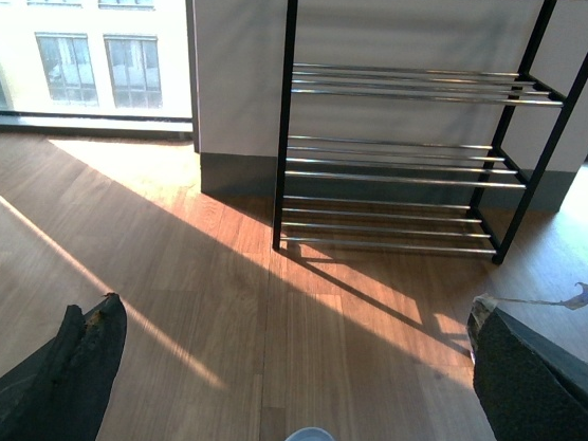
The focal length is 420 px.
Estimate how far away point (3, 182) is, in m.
1.212
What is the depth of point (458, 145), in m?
1.009
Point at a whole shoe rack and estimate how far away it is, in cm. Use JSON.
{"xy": [306, 219], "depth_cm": 103.6}
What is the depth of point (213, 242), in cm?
94.9
